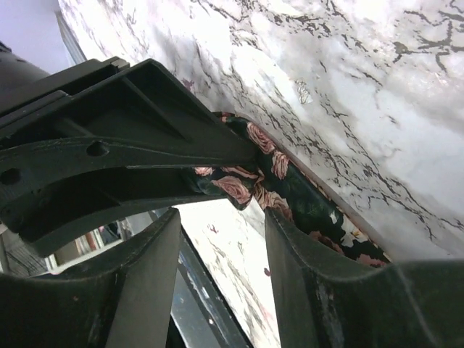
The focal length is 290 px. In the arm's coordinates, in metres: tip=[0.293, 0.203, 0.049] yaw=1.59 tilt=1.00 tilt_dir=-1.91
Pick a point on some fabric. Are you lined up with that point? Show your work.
Fabric: at (279, 186)
Where the gripper would land if it went straight down: (254, 198)
Offset right in the picture ≈ 0.011 m
Offset up in the picture ≈ 0.011 m
Picture right, in the arm's axes = (cos(yaw), sin(yaw)) = (cos(1.59), sin(1.59)) = (-0.019, 1.000)
Picture up, in the arm's axes = (-sin(yaw), cos(yaw)) = (-1.000, -0.019)
Move = offset right × picture right + offset up × picture up = 0.011 × (-0.019, 1.000) + 0.011 × (-1.000, -0.019) = (-0.011, 0.011) m
New position = tip + move = (0.293, 0.203) + (-0.011, 0.011) = (0.282, 0.214) m
Distance to move = √((-0.011)² + 0.011²) = 0.016 m
Lined up (within 0.02 m)? 0.016 < 0.02, so yes
